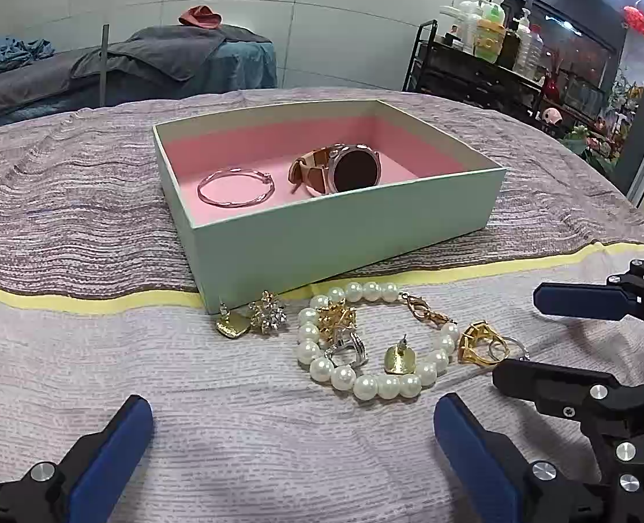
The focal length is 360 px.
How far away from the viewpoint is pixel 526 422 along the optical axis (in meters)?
0.119

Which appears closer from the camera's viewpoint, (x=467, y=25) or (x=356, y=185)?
(x=356, y=185)

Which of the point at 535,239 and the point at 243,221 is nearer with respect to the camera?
the point at 243,221

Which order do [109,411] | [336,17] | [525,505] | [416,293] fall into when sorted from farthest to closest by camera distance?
[336,17]
[416,293]
[109,411]
[525,505]

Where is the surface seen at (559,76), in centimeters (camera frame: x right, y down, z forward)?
(310.4, -245.1, 336.7)

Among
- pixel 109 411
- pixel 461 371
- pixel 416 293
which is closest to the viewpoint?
pixel 109 411

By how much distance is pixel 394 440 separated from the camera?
4.42 inches

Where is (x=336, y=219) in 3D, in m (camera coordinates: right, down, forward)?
(0.007, -0.019, 0.159)

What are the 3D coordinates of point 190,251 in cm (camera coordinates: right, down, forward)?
(-5.8, -0.5, 15.0)

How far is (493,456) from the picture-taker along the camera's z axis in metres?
0.072

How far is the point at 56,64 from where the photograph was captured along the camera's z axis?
734 millimetres

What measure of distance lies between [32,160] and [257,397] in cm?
32.3

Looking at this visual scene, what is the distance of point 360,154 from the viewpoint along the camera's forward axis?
0.748 feet

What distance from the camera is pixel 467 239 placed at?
22.5cm

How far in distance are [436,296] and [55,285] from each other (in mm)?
202

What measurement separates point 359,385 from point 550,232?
0.733 feet

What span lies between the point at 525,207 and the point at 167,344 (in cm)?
29.7

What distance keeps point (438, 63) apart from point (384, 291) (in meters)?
0.884

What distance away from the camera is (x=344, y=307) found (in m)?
0.156

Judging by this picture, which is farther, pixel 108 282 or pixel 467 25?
pixel 467 25

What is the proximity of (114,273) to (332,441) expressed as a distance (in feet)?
0.457

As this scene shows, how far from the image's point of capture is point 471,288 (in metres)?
0.188

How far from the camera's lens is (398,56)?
4.014ft
